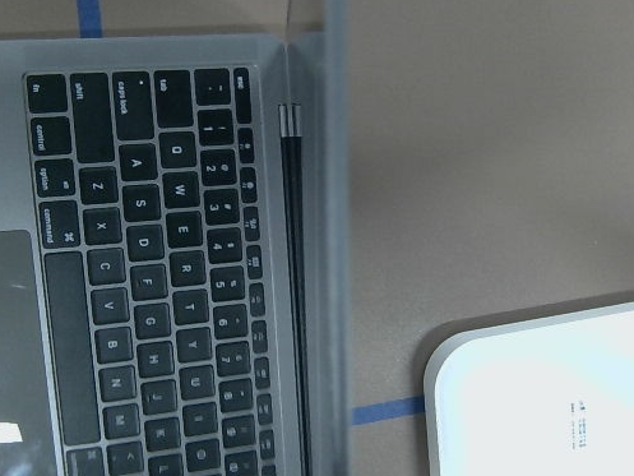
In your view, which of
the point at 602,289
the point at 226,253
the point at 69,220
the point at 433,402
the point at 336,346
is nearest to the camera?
the point at 336,346

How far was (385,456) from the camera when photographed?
335mm

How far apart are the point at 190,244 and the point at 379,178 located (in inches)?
4.12

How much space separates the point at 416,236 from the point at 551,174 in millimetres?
88

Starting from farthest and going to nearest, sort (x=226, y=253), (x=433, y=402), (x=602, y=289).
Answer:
(x=602, y=289), (x=433, y=402), (x=226, y=253)

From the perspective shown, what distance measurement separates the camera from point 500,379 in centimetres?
33.2

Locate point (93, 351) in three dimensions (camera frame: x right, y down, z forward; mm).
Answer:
(-108, 55, 283)

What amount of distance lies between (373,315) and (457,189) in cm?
8.3

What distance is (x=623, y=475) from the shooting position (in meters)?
0.358

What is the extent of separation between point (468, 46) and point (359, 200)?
0.336 ft

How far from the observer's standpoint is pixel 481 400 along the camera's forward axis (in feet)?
1.085

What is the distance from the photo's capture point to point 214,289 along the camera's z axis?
0.294m

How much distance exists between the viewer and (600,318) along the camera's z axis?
34.4 cm

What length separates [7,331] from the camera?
0.888 ft

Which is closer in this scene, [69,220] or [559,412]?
[69,220]

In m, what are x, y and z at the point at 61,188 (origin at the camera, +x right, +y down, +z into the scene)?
(-0.119, -0.023, 0.270)

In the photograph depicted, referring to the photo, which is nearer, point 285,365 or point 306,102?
point 306,102

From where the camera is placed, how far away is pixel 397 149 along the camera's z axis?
0.315m

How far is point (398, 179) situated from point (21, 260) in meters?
0.192

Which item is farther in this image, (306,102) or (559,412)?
(559,412)

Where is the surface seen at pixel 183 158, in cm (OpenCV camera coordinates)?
(-6.5, -3.8, 28.4)

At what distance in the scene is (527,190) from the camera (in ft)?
1.108

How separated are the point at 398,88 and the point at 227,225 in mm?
115
